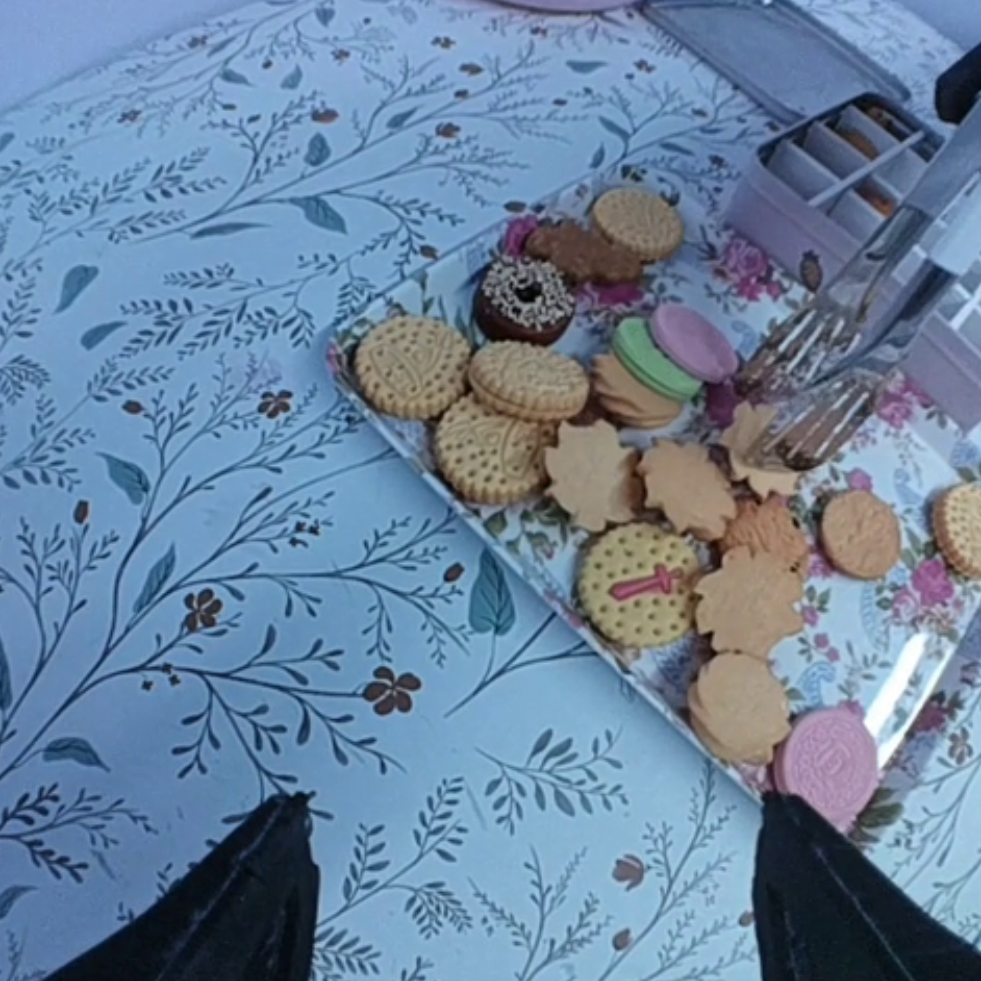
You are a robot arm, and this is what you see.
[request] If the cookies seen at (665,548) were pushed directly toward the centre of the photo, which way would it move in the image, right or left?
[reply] Left
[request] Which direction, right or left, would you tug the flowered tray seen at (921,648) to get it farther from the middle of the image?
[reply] Right
